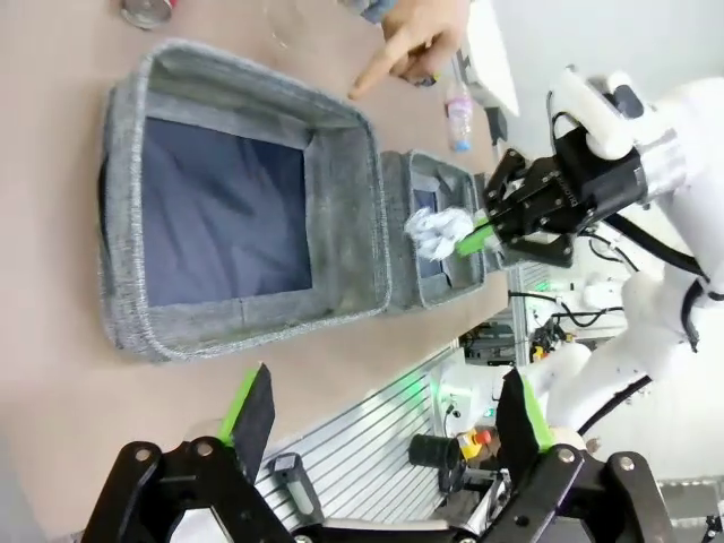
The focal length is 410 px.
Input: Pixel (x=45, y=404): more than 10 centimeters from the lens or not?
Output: yes
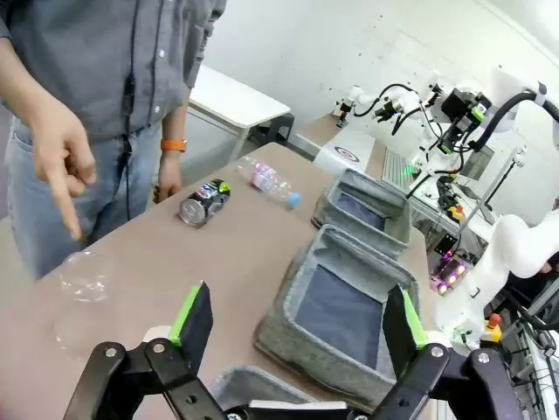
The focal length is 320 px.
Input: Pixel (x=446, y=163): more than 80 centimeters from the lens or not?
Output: yes
